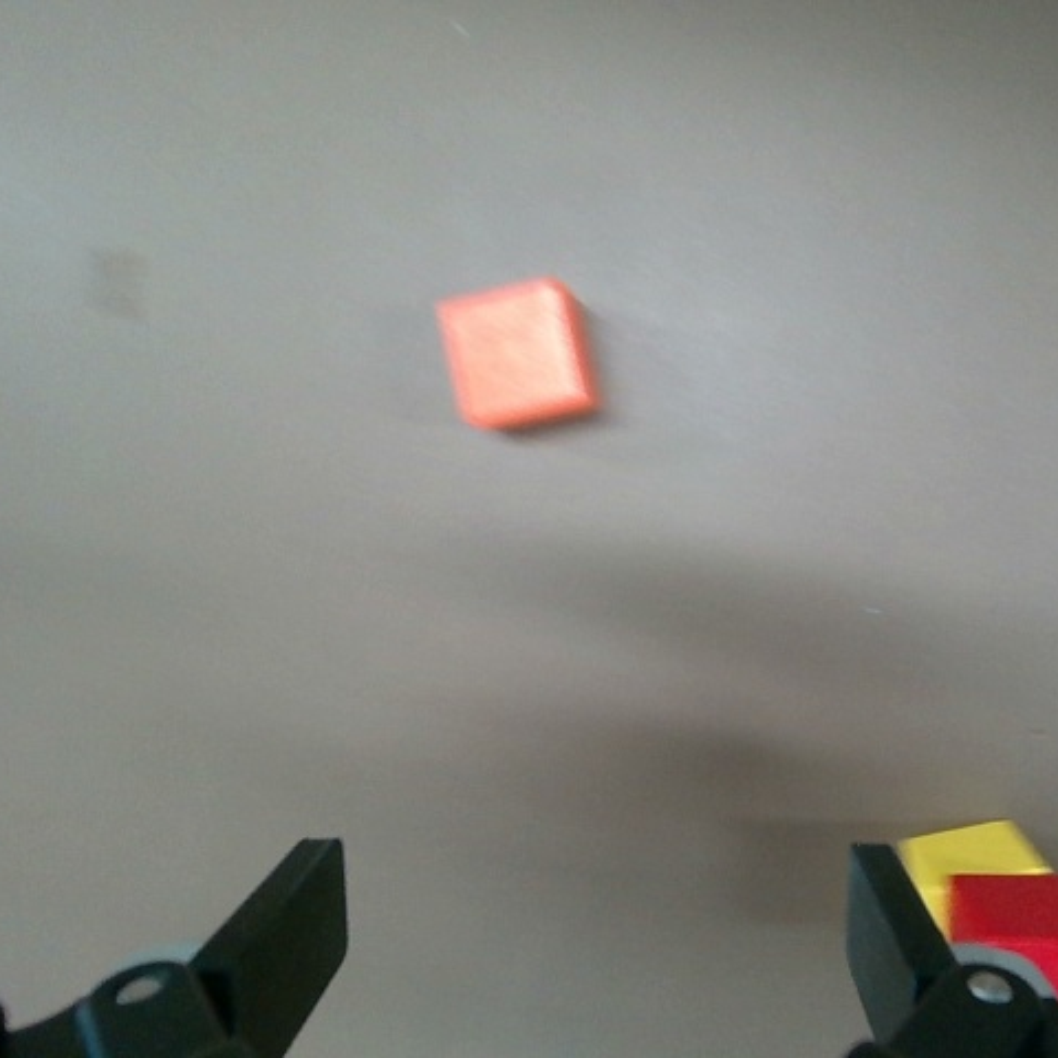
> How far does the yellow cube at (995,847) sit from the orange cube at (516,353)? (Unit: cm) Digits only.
29.9
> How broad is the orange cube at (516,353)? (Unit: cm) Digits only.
5.5
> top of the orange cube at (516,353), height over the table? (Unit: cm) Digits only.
5.3
